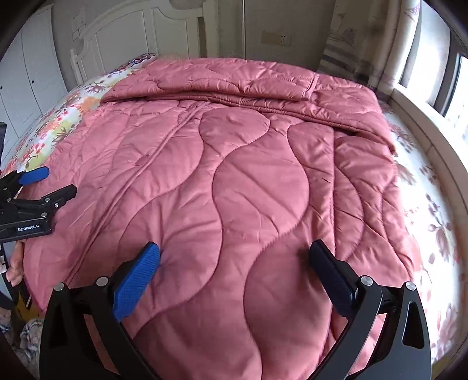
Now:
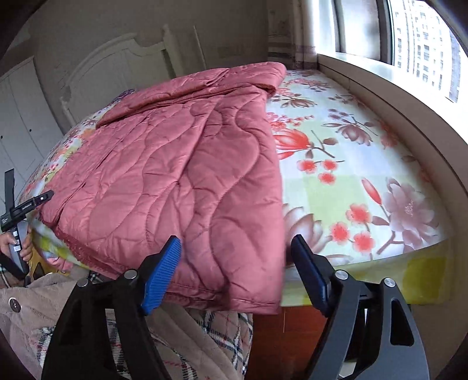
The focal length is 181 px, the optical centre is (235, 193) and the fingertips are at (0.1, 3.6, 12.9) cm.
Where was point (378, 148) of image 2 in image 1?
[451, 264]
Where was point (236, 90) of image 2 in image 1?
[361, 138]
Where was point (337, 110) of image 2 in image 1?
[431, 199]
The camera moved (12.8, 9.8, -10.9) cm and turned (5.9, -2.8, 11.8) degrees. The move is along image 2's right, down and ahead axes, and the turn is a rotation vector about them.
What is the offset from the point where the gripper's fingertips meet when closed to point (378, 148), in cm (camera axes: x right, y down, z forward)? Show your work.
Match in image 1: (451, 264)
Lens distortion: too large to triangulate
Depth ≈ 16.8 cm
Right of the camera ≈ 17.9 cm
Down from the camera ≈ -5.6 cm
From the fingertips = (right, down, depth) − fingertips = (17.9, -5.6, 16.8) − (0.1, 3.6, 12.9) = (17.8, -9.2, 3.9) cm
Between the fingers? no
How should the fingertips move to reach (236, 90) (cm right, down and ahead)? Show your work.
Match in image 1: (361, 138)
Lens distortion: too large to triangulate
Depth ≈ 26.1 cm
Right of the camera ≈ 0.2 cm
Down from the camera ≈ -16.8 cm
From the fingertips = (right, down, depth) − fingertips = (0.2, -16.8, 26.1) − (0.1, 3.6, 12.9) = (0.1, -20.4, 13.2) cm
Between the fingers? no
